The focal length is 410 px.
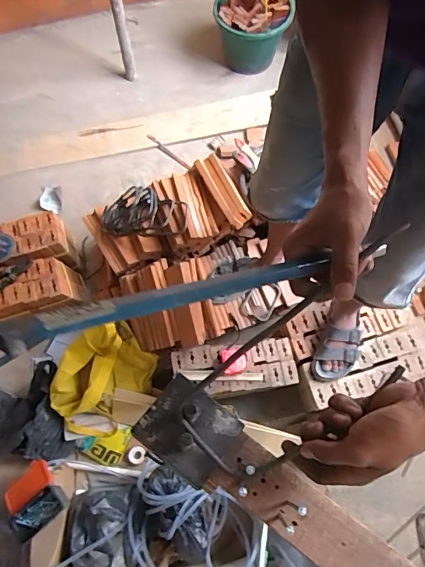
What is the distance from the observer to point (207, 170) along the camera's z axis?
1257 millimetres

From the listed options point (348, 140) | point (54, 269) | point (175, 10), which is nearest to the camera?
point (348, 140)

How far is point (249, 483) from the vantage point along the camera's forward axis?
41.6 cm

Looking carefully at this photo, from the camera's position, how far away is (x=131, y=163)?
5.348ft

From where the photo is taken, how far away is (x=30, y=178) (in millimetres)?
1584

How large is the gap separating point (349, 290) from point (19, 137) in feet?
5.42

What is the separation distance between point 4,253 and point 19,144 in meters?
0.60

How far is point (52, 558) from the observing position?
3.406 feet

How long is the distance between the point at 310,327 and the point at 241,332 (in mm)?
204

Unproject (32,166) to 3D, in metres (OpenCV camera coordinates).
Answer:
(-0.692, -0.451, 1.608)

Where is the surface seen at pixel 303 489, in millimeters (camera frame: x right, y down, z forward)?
(92, 210, 416)

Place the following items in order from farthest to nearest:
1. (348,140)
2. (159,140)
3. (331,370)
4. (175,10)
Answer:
(175,10), (159,140), (331,370), (348,140)

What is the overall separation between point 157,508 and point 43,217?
2.991 ft

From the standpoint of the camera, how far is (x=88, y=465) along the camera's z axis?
1288 mm

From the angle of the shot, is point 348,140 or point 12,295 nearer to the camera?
point 348,140

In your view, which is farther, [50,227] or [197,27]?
[197,27]

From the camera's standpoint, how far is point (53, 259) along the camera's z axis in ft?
4.15

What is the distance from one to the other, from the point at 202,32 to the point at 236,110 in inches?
19.14

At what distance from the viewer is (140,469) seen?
4.271ft

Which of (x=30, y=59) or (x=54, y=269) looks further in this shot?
(x=30, y=59)

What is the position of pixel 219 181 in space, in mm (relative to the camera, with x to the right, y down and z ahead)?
(20, -303, 1238)

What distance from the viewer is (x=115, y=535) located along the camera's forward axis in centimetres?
109.9

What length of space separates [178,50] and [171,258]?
3.481 feet
